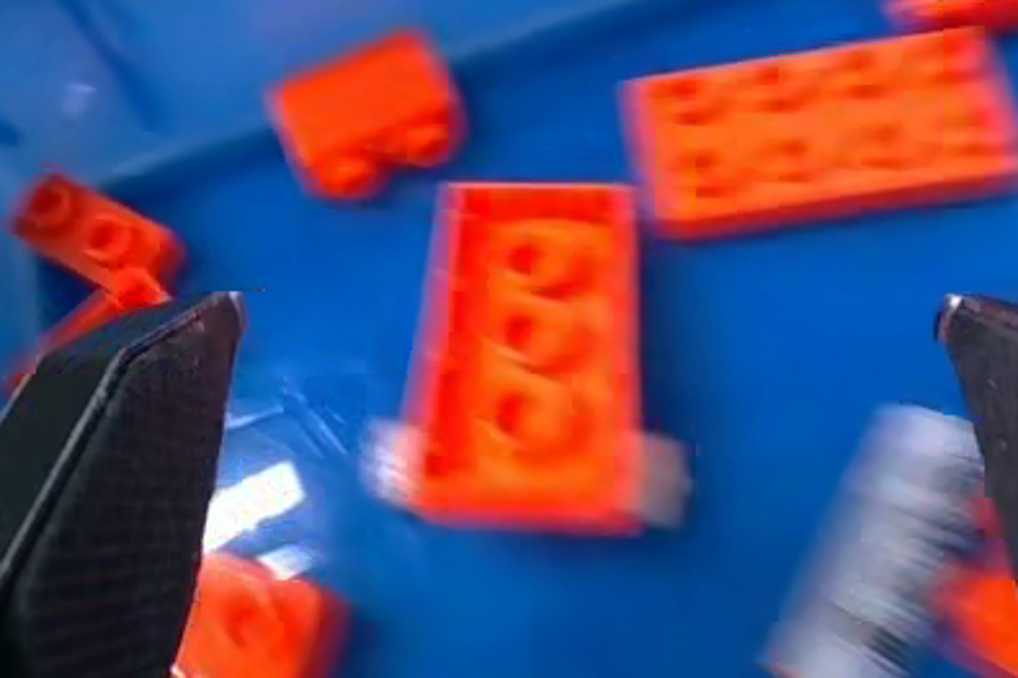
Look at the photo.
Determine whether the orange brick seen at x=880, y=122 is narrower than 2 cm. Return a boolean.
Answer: False
